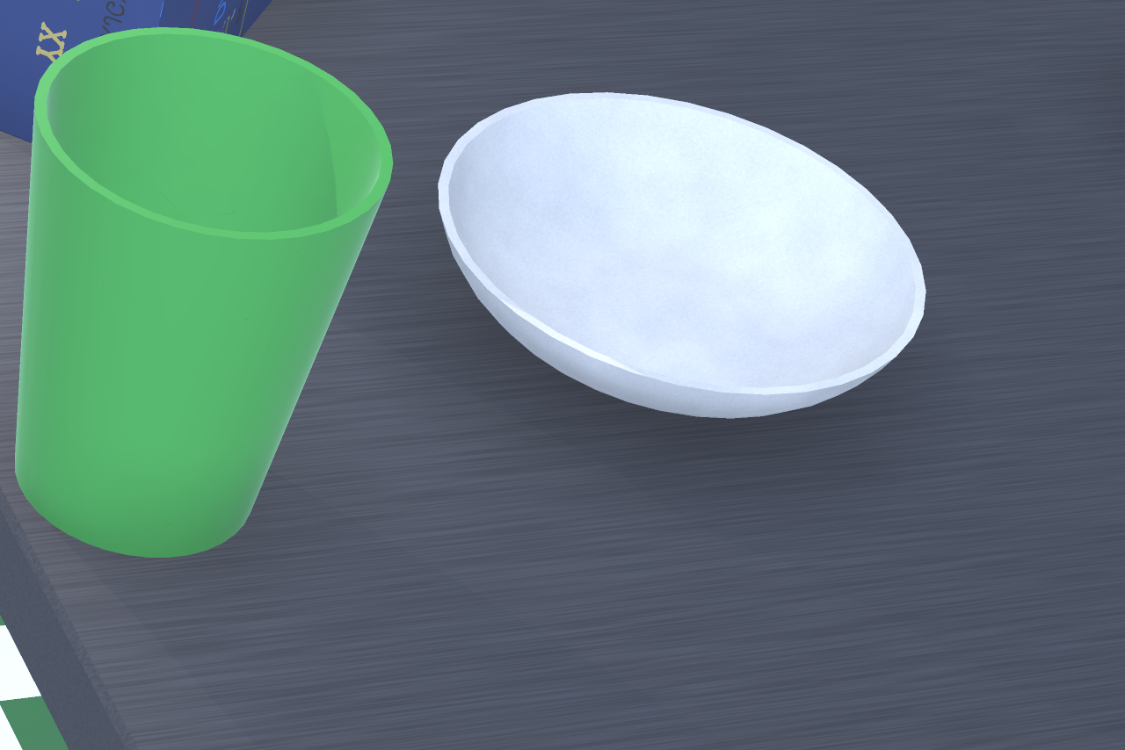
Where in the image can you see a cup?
(169,306)

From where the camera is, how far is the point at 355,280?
132.3 centimetres

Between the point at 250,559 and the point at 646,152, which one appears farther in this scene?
the point at 646,152

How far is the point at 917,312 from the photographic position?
1316mm

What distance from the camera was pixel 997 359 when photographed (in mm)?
1367

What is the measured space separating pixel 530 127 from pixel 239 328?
0.227 meters

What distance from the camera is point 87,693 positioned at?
116.3 centimetres

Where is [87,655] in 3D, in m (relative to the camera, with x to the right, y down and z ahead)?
(-0.120, 0.071, 1.166)

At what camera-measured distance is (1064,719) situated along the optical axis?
123.8cm

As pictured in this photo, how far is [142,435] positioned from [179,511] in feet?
0.098

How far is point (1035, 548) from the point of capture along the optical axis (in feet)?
4.254

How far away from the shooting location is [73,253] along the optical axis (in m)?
1.145

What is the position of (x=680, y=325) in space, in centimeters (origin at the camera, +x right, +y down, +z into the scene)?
(3.4, -1.4, 133.6)

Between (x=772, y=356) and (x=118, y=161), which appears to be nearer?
(x=118, y=161)

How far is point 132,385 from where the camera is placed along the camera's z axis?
116.1 cm

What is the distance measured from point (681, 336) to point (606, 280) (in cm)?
3.0

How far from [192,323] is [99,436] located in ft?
0.162
